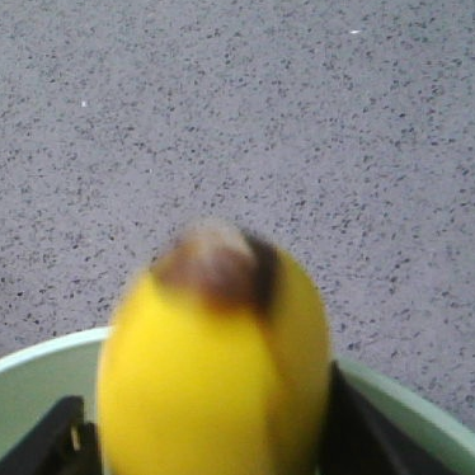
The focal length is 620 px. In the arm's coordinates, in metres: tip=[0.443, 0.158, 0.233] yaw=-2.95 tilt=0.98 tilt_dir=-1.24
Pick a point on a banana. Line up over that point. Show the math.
Banana: at (216, 356)
Spot straight below the gripper: (210, 437)
Offset right in the image: about 0.006 m
Offset up in the image: about 0.006 m
Image right, in the arm's axes = (cos(yaw), sin(yaw)) = (cos(-2.95), sin(-2.95)) = (-0.982, -0.190)
Image up, in the arm's axes = (-sin(yaw), cos(yaw)) = (0.190, -0.982)
Move = offset right * image right + offset up * image up = 0.006 * (-0.982, -0.190) + 0.006 * (0.190, -0.982) = (-0.005, -0.007) m
Target = tip + move = (0.443, 0.158) + (-0.005, -0.007) = (0.438, 0.151) m
Distance to move = sqrt((-0.005)^2 + (-0.007)^2) = 0.009 m
Lined up to begin with (within 0.02 m)? 0.009 < 0.02, so yes
